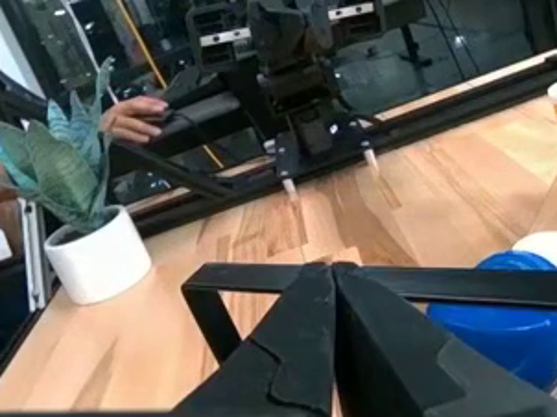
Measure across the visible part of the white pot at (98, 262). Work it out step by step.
Physical size ≈ 9.2 cm
Edges: (59, 276), (138, 236)
Size in the image = √((138 − 59)² + (276 − 236)²) = 89 px
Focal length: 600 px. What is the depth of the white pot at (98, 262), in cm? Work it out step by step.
Distance from the camera = focal length × physical size ÷ size in the image = 600 × 9.2 ÷ 89 = 62.0 cm
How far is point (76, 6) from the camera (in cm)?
344.8
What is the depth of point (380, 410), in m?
0.072
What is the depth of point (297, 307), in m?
0.084
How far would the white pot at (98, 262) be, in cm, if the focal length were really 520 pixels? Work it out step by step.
Distance from the camera = focal length × physical size ÷ size in the image = 520 × 9.2 ÷ 89 = 53.8 cm
